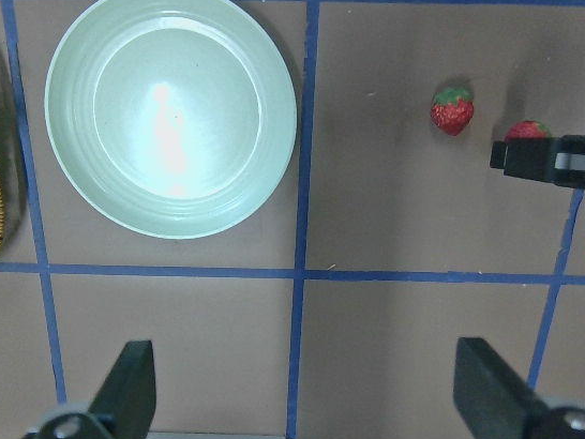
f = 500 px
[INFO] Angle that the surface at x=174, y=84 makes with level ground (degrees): 1°
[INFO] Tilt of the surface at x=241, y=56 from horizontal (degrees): 23°
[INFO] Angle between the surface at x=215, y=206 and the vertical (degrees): 60°
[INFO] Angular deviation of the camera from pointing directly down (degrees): 20°
